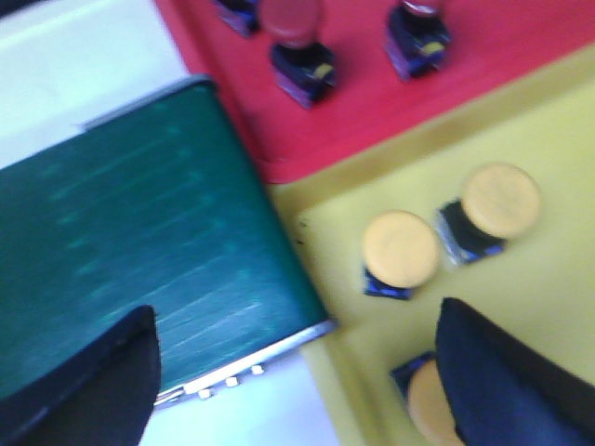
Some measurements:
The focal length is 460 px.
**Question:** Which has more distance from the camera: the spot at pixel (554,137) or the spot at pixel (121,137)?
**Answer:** The spot at pixel (554,137).

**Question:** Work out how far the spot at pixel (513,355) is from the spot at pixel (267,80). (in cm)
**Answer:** Around 29.0cm.

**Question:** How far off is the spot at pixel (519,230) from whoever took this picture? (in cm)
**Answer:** Around 22.5cm.

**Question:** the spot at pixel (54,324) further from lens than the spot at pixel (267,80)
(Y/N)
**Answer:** N.

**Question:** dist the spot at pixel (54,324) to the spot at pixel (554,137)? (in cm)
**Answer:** Around 32.8cm.

